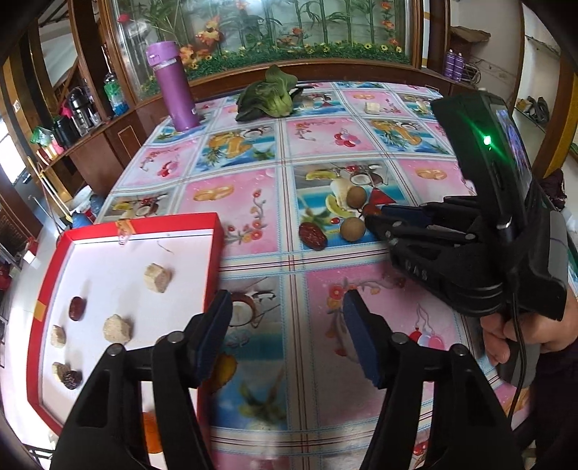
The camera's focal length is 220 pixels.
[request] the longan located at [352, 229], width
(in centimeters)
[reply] About 2.2cm.
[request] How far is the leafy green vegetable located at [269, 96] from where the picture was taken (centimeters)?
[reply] About 33.8cm.
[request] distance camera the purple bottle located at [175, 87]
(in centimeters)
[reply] About 33.7cm.
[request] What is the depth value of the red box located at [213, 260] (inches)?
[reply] About 7.0in.
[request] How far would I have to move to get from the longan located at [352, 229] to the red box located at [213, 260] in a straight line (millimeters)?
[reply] About 120mm.
